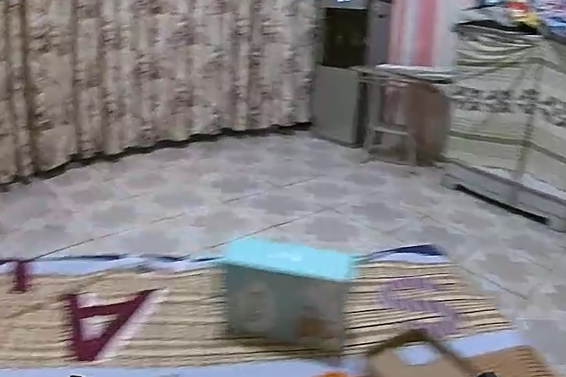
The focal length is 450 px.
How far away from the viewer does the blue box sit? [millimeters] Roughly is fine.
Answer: 357
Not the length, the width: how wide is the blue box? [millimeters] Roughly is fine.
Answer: 100
